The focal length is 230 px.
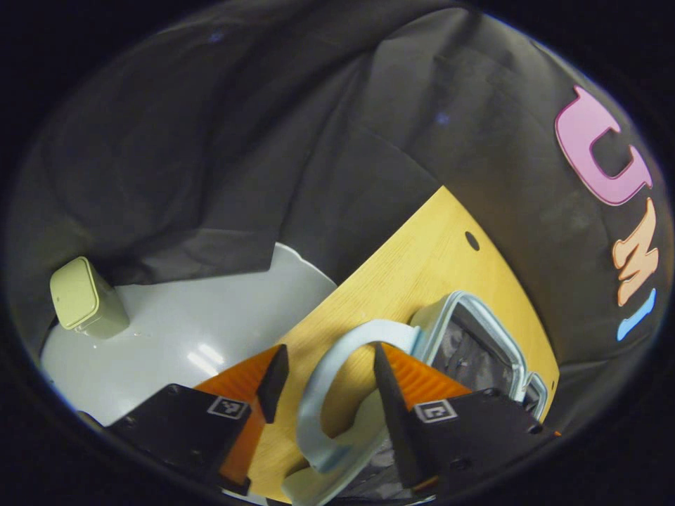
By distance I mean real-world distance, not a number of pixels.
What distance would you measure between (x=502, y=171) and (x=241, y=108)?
60.6 centimetres

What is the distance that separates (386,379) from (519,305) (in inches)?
23.41

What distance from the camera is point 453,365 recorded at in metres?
0.193

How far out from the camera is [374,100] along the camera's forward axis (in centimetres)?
42.9

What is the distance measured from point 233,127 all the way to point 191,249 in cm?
47.4

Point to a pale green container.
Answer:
[87,299]

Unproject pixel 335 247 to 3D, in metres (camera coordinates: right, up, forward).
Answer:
(-0.007, 0.024, 0.890)

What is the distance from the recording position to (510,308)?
0.408 m

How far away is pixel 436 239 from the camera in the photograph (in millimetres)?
380

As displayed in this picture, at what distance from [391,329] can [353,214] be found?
60.2 centimetres

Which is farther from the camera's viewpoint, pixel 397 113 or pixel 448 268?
pixel 397 113

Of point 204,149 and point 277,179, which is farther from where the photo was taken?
point 277,179

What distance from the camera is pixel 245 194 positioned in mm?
578

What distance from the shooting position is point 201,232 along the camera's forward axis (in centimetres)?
60.4

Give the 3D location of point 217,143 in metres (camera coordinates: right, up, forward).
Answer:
(-0.261, 0.275, 0.387)

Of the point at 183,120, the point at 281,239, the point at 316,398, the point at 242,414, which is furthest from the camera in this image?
the point at 281,239

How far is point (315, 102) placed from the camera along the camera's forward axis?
414 mm

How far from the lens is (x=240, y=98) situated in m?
0.309
